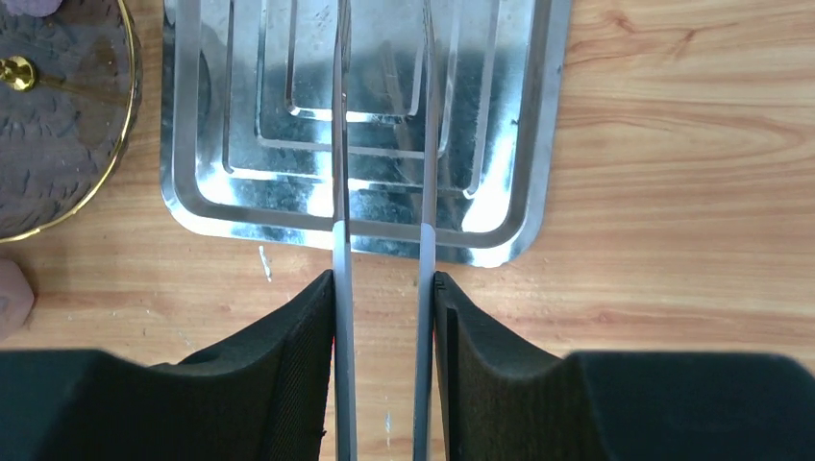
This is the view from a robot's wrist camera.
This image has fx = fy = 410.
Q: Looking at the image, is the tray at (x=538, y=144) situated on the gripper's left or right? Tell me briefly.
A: Measured against the claw, the tray at (x=538, y=144) lies right.
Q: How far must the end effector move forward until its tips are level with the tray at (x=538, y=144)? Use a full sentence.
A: In the gripper's forward direction, the gap from the tips to the tray at (x=538, y=144) measures 12.1 cm.
